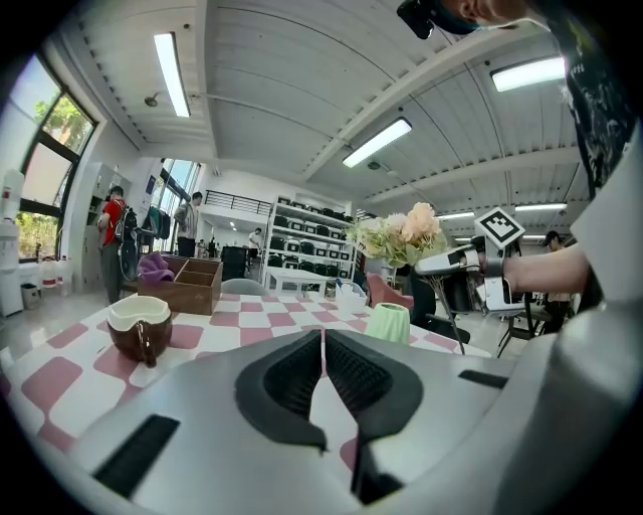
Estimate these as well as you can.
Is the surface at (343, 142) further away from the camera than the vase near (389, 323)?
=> yes
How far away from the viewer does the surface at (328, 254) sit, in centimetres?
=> 325.5 centimetres
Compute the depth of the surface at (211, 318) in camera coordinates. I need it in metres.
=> 0.289 metres
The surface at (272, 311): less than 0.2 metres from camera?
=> no
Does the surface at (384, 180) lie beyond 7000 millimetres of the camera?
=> no
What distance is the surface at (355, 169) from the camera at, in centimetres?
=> 285.5 centimetres
